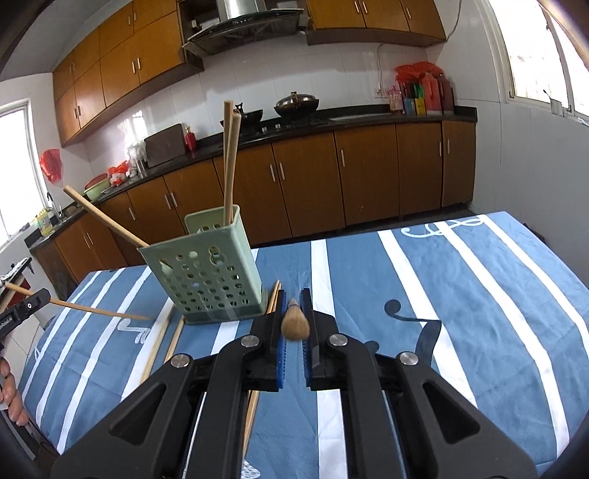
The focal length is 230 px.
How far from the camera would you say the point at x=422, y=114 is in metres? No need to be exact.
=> 1.3
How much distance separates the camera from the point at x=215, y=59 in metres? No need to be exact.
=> 1.4
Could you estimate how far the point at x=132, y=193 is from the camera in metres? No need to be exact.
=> 1.3
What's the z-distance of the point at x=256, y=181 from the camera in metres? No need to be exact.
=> 1.4
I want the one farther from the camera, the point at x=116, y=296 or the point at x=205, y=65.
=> point at x=205, y=65
